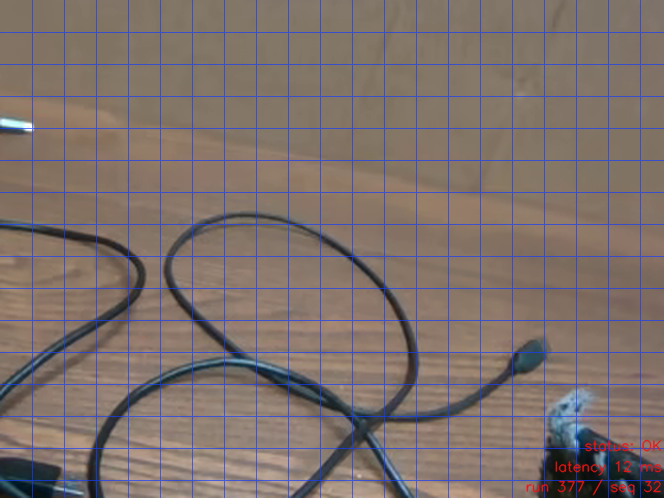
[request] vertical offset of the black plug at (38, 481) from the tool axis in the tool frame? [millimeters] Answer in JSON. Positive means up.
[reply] {"up_mm": -131}
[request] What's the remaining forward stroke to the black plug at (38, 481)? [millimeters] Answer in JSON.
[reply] {"answer_mm": 110}
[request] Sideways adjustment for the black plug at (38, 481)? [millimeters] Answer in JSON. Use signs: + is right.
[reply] {"right_mm": -81}
